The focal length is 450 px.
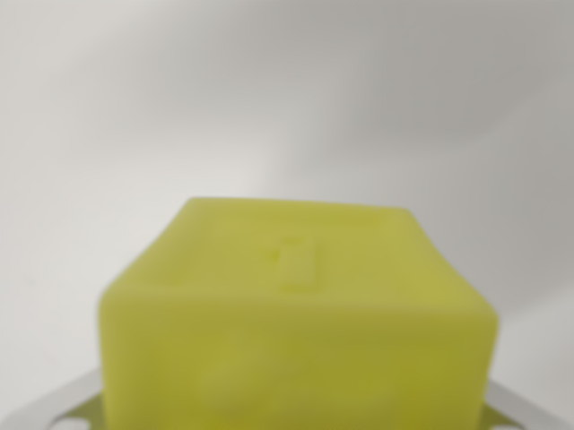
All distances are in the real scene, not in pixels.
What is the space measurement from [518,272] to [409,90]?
108 mm

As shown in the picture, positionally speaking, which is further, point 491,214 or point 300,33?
point 491,214

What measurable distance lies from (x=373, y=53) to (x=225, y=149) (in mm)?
79

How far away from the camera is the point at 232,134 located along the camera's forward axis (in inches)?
8.26

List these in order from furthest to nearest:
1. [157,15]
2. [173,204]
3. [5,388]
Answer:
1. [5,388]
2. [173,204]
3. [157,15]

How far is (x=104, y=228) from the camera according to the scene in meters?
0.224

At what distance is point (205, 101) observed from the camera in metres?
0.205

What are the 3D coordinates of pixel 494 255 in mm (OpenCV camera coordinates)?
(100, 20, 228)

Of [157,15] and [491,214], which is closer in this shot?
[157,15]

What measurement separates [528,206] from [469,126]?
5.0cm

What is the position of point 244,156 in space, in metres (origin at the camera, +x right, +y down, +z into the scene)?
(-0.023, -0.028, 0.213)

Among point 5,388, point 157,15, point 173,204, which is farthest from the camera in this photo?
point 5,388

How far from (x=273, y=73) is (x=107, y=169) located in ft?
0.295

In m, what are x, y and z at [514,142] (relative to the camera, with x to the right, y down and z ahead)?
(0.101, -0.034, 0.210)

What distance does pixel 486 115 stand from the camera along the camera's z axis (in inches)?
8.14

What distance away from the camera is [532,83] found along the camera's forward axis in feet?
0.664

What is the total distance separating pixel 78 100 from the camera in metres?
0.205

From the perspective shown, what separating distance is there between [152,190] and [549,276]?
0.201 metres

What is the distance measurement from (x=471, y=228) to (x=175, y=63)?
0.159m

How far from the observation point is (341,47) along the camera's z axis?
0.650ft

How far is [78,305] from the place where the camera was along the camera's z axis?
23.6cm

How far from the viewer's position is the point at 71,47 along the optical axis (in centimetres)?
19.8
